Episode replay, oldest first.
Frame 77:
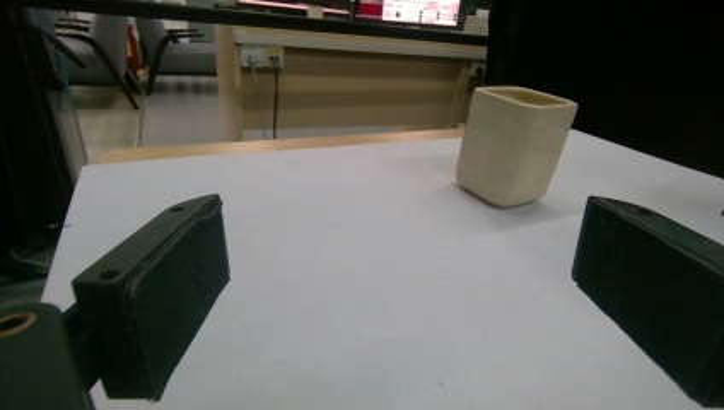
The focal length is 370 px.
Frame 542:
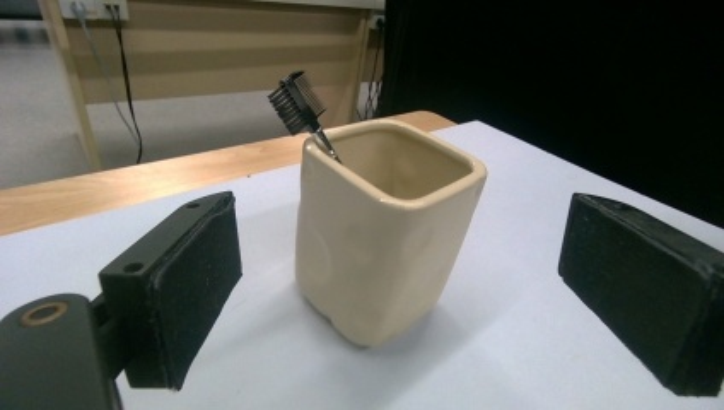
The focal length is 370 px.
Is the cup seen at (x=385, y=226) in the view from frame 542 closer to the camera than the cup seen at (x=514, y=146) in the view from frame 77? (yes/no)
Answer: yes
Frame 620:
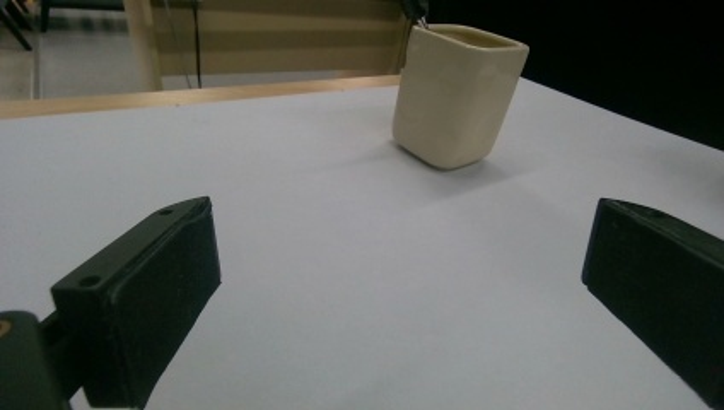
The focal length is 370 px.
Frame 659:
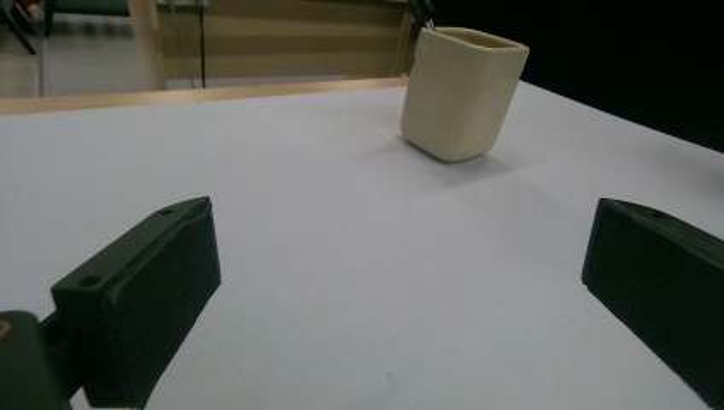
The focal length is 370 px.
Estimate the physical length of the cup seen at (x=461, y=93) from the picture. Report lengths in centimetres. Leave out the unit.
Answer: 13.9
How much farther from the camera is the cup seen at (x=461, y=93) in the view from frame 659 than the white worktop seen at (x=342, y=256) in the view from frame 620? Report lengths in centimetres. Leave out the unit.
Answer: 8.4
